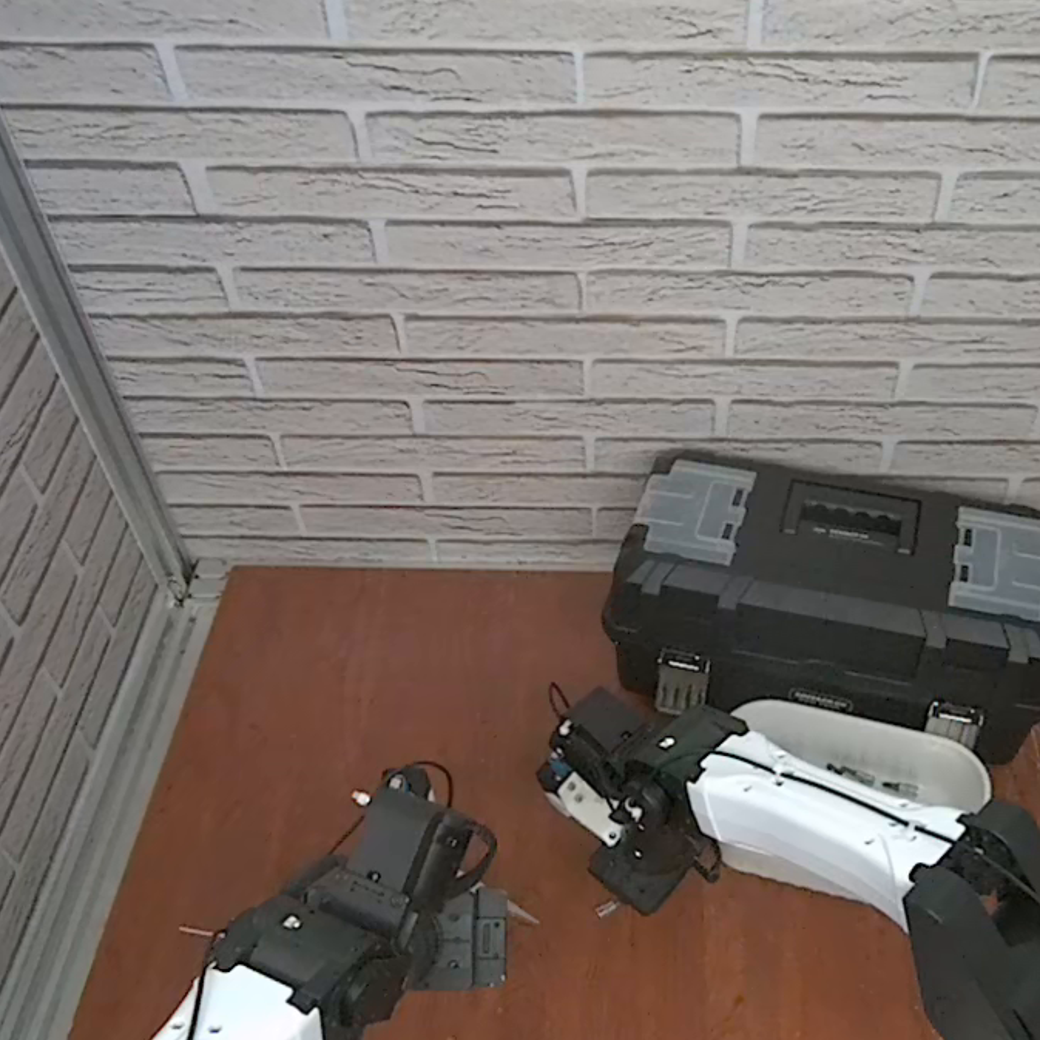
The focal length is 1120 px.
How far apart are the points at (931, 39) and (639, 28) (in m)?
0.220
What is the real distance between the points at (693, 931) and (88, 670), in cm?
64.7
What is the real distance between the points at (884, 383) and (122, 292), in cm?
71.1
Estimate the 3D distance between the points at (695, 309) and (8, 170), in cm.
57.4
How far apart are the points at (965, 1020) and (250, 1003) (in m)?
0.369
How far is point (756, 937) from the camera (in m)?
0.960
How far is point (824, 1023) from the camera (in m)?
0.913
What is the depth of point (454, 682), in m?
1.135
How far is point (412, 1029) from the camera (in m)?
0.908
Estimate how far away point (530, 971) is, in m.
0.954
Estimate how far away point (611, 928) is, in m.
0.963
